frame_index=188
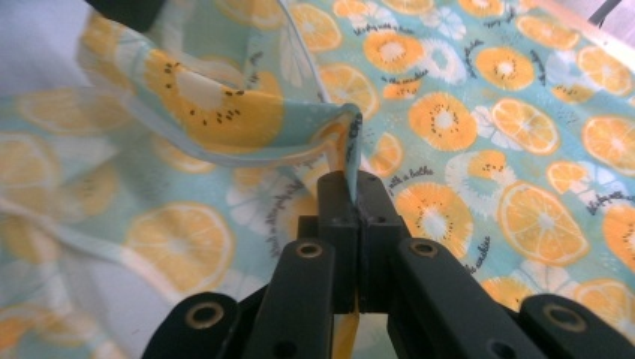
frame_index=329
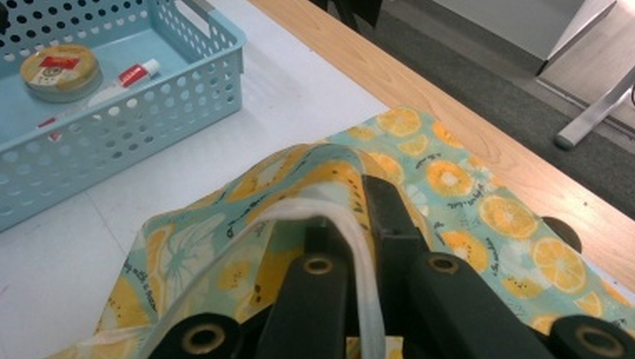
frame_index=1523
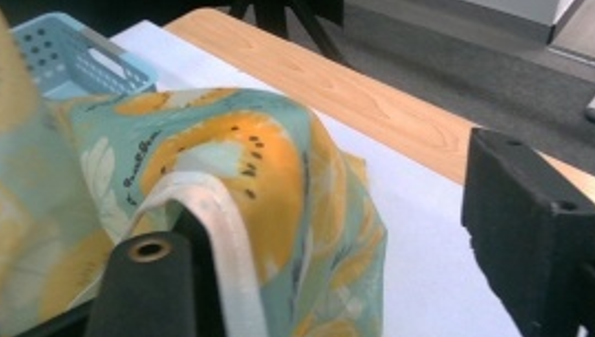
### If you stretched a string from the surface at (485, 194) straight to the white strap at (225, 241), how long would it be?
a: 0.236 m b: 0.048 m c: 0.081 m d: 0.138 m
b

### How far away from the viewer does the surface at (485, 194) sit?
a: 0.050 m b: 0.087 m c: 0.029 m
b

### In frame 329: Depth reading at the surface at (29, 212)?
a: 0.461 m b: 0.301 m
b

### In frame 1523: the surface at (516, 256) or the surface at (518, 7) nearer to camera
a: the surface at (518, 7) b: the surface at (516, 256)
b

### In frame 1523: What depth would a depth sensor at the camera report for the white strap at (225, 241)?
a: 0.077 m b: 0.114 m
a

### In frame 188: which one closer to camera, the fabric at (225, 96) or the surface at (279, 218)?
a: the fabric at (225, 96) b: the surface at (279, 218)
a

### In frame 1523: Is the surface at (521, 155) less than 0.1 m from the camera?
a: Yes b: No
a

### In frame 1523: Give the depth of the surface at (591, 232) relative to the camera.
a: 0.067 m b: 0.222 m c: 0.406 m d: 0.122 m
a

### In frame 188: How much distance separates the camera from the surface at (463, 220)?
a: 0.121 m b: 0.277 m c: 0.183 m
c

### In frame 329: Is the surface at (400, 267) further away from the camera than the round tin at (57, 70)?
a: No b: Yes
a

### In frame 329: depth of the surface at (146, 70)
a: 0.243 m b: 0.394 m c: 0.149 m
b

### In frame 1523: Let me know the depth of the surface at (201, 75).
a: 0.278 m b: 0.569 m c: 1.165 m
b

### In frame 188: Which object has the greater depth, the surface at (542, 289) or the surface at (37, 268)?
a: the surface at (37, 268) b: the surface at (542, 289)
b

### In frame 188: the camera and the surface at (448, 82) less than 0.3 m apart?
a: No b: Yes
b

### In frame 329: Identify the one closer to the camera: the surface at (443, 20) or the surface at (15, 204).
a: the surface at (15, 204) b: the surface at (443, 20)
a

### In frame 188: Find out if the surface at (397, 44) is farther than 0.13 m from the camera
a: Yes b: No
a

